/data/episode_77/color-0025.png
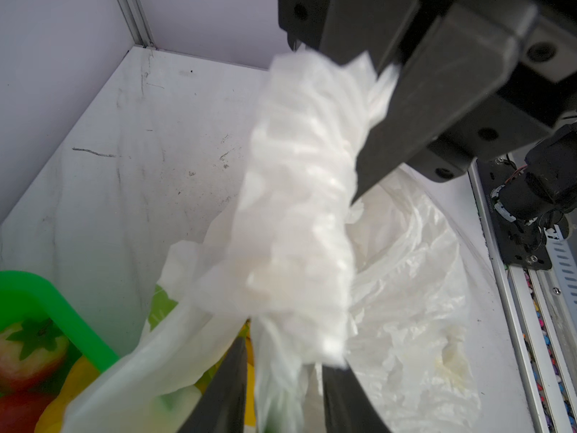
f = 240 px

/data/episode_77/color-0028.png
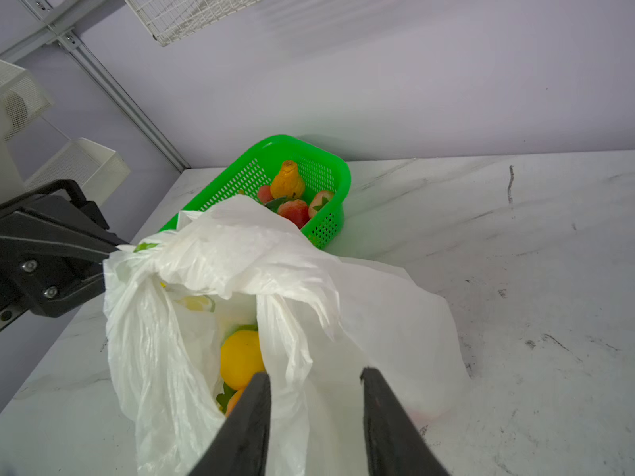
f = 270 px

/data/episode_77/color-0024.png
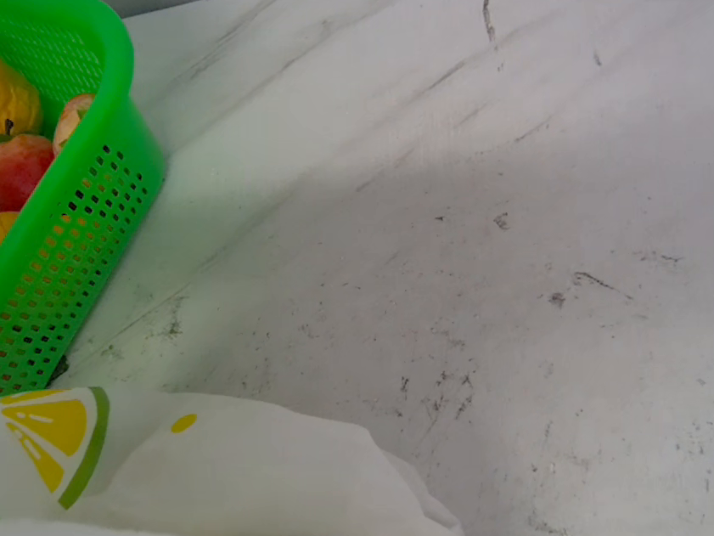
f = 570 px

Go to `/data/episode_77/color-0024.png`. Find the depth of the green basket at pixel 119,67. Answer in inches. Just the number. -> 13.0
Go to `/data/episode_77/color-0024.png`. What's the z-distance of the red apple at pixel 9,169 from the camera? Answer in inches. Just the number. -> 15.3
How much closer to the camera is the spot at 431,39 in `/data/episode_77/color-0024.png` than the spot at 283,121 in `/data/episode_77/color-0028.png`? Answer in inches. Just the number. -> 6.2
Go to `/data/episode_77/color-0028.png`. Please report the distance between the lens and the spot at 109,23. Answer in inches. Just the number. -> 20.7
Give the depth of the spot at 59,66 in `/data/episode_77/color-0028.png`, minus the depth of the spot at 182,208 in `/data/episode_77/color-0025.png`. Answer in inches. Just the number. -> 8.4
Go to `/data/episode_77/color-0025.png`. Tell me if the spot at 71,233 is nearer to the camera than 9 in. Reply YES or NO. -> NO
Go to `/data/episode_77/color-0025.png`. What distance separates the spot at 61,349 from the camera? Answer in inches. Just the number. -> 9.6
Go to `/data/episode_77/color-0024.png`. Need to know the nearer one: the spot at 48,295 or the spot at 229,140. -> spot at 48,295
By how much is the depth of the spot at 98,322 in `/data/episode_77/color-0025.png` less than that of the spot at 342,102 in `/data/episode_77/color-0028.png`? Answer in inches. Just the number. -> 7.2
